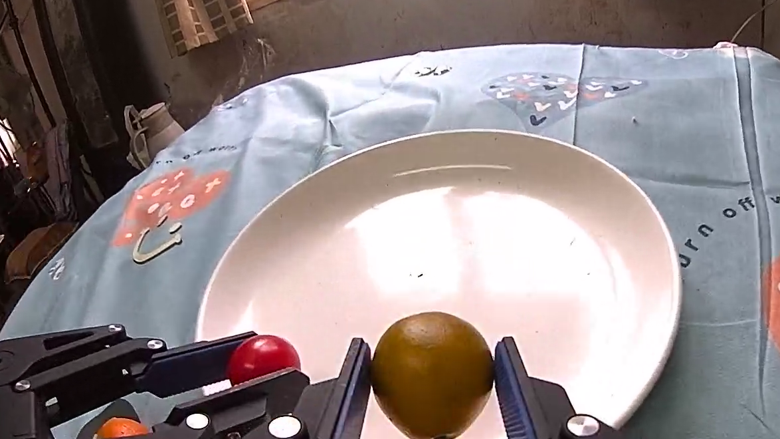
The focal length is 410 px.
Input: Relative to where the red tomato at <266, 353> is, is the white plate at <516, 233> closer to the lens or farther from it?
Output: farther
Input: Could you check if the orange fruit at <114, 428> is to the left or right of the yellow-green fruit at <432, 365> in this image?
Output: left
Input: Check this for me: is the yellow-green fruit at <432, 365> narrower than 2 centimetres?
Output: nope
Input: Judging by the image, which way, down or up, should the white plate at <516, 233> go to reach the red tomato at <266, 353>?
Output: down
